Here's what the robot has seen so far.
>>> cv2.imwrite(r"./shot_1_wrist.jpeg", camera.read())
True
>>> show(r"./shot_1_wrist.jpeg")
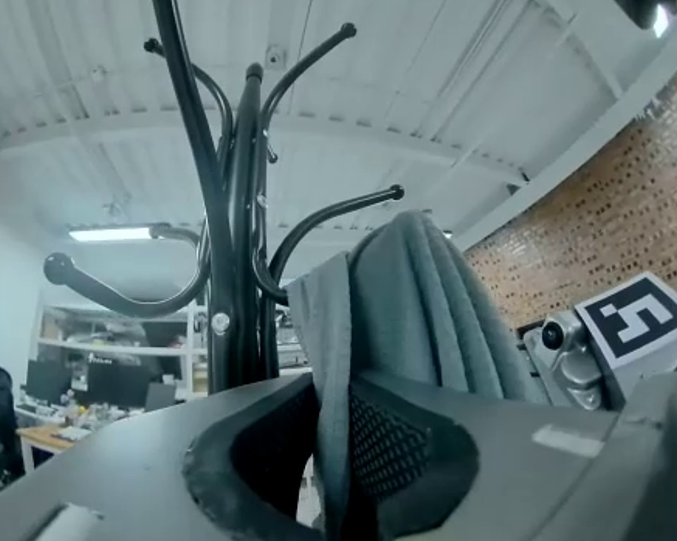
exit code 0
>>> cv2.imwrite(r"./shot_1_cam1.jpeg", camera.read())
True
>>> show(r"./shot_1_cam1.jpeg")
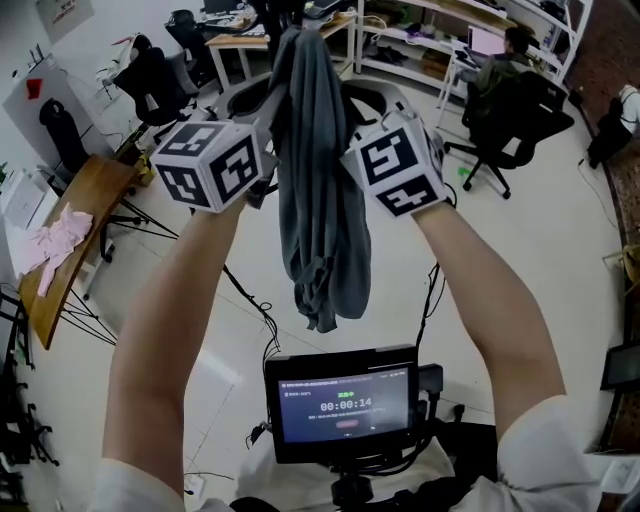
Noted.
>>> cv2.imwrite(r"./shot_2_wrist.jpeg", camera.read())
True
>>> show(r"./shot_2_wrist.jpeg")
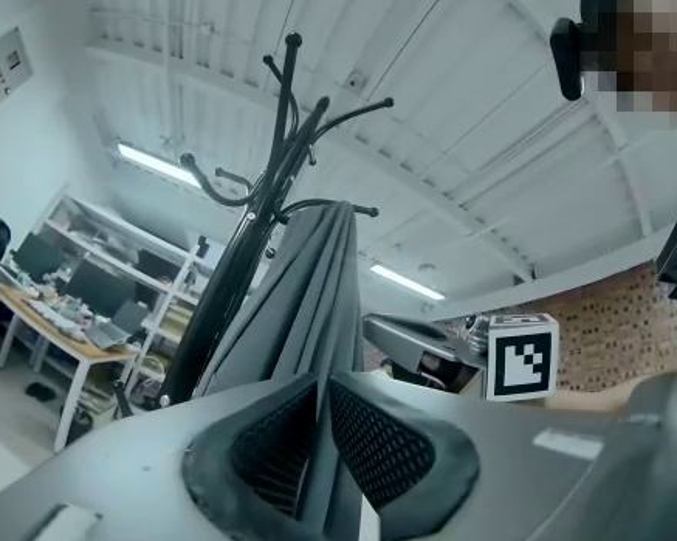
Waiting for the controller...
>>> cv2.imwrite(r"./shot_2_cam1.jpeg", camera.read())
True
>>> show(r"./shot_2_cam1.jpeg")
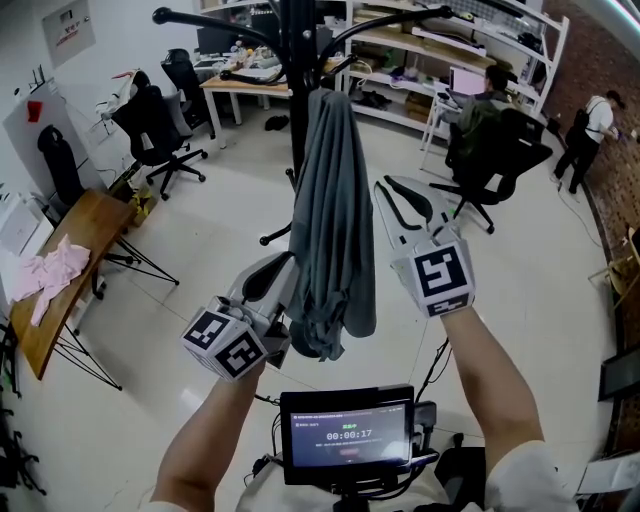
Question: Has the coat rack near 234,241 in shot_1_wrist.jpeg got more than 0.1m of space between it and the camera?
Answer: yes

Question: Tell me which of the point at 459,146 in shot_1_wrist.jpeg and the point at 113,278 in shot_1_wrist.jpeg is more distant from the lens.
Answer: point at 113,278 in shot_1_wrist.jpeg

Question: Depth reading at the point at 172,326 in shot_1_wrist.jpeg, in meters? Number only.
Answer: 3.38

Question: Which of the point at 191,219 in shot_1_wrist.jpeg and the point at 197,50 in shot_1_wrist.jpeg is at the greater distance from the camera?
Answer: point at 191,219 in shot_1_wrist.jpeg

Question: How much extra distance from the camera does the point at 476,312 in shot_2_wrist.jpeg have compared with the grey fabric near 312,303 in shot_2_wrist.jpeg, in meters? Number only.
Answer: 2.97

